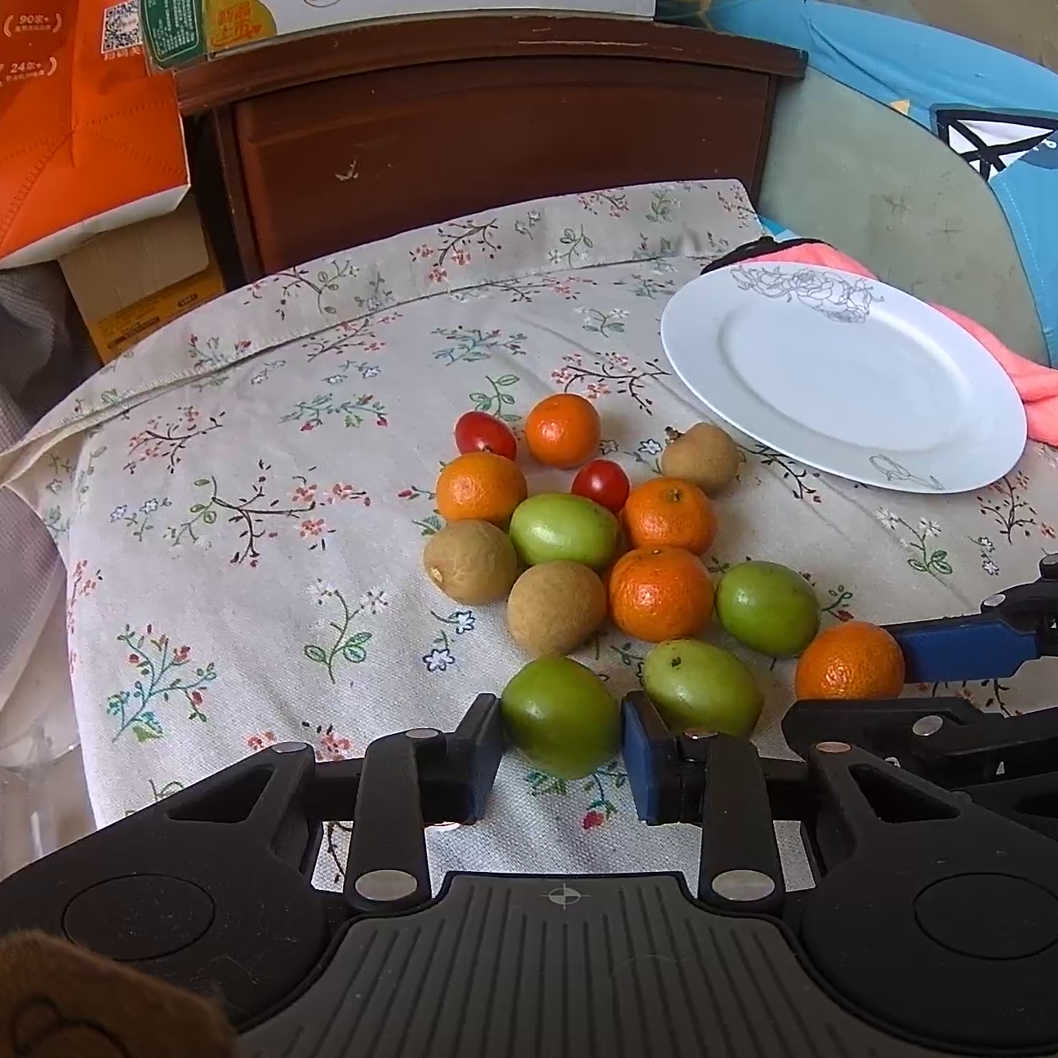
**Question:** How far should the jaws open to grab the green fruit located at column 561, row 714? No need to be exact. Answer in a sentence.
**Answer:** The breadth of the green fruit located at column 561, row 714 is about 0.03 m.

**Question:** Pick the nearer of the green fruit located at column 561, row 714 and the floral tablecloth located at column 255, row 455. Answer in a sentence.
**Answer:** In the depth comparison of the green fruit located at column 561, row 714 and the floral tablecloth located at column 255, row 455, the closer one is the green fruit.

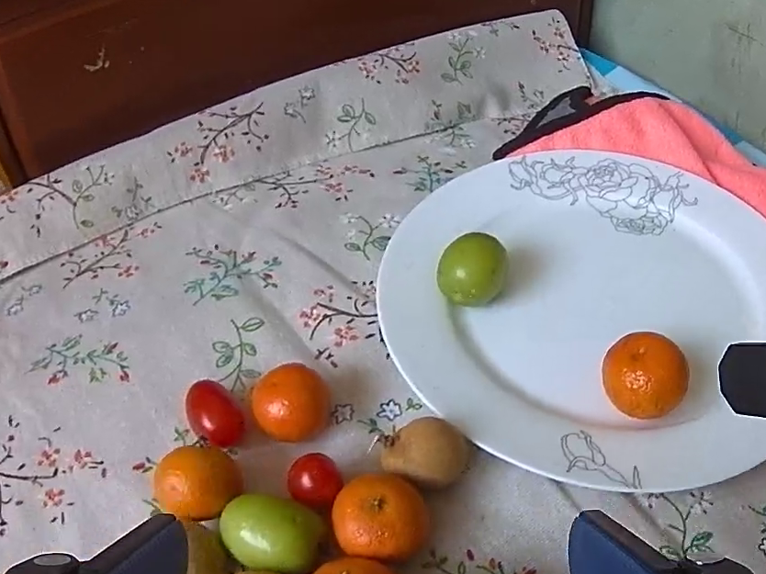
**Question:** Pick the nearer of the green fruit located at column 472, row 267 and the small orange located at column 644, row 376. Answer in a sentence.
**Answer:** In the depth comparison of the green fruit located at column 472, row 267 and the small orange located at column 644, row 376, the closer one is the small orange.

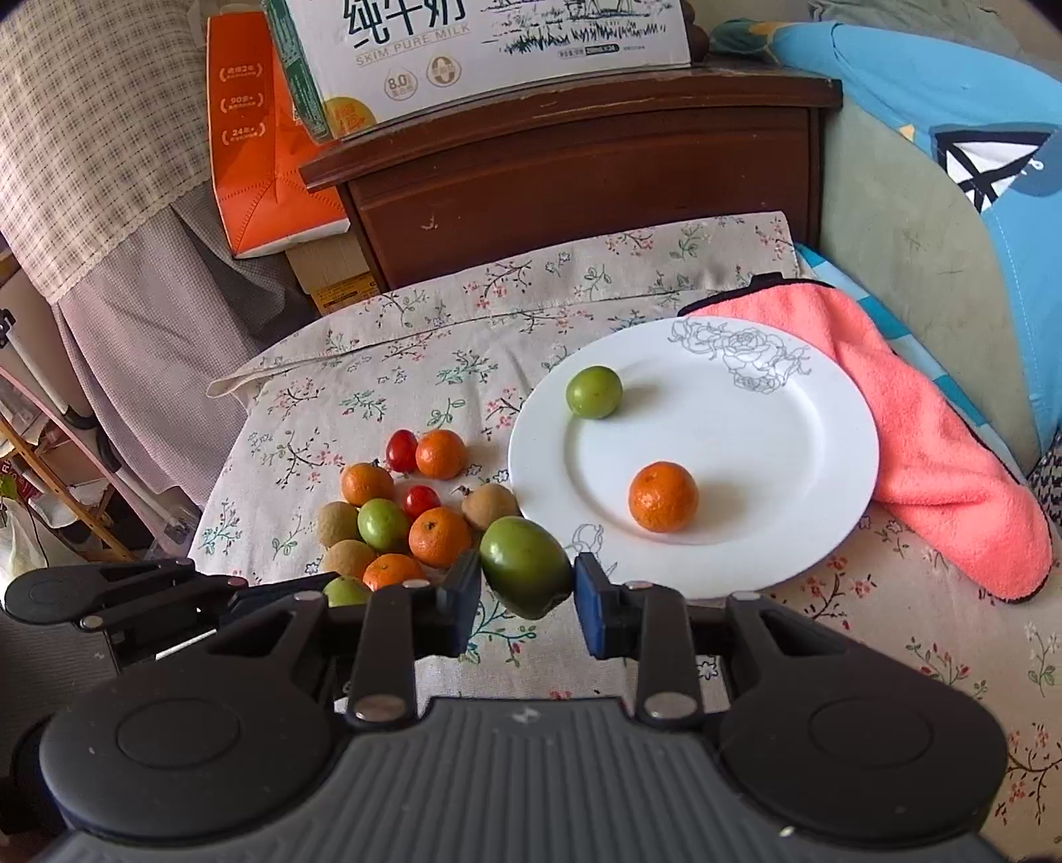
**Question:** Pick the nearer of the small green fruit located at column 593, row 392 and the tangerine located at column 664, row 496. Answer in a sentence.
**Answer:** In the depth comparison of the small green fruit located at column 593, row 392 and the tangerine located at column 664, row 496, the closer one is the tangerine.

